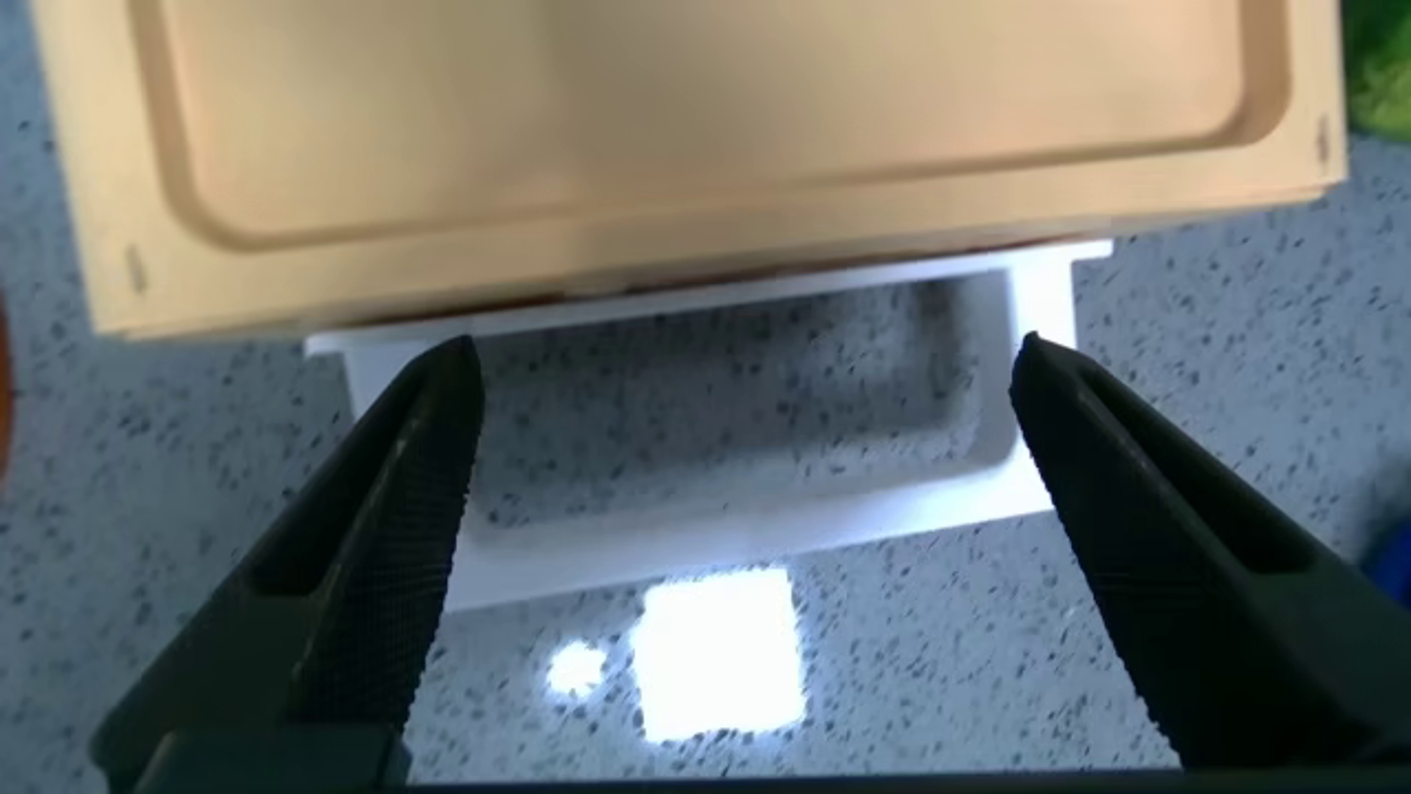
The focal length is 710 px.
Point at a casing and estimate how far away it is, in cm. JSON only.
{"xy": [706, 111], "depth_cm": 10.5}
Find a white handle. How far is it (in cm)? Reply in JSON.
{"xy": [750, 530], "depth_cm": 14.4}
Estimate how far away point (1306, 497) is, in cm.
21.1
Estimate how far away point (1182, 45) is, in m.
0.114
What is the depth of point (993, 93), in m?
0.111
